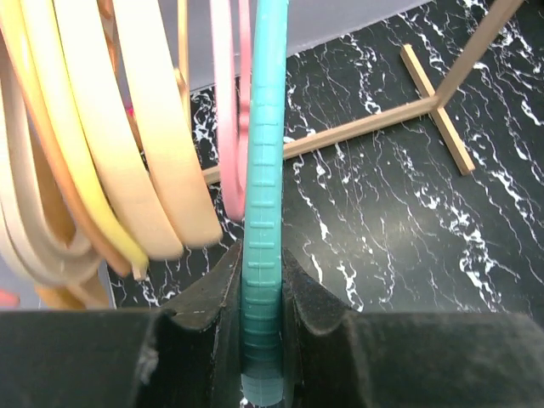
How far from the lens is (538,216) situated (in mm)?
544

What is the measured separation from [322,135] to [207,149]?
0.713 feet

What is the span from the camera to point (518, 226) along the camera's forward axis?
54.3 cm

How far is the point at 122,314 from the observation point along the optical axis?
1.34 inches

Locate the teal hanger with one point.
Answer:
(262, 195)

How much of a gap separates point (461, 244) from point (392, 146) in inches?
7.98

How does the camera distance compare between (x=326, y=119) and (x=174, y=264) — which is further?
(x=326, y=119)

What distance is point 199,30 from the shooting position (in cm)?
57.4

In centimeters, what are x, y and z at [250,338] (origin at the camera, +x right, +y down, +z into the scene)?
(-0.5, 4.1, 10.4)

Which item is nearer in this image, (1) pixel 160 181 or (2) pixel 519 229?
(1) pixel 160 181

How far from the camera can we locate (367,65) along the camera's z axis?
25.69 inches

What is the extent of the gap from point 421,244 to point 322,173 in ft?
0.670

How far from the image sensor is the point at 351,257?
55.7 centimetres

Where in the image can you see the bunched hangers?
(144,153)

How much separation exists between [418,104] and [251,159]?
1.831ft

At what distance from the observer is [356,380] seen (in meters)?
0.030

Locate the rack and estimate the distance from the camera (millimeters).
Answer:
(357,132), 597 millimeters

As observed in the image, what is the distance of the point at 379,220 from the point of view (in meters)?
0.569

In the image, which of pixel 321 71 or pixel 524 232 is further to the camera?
pixel 321 71

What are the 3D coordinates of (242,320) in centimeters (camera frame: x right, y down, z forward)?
(-0.7, 3.5, 10.2)
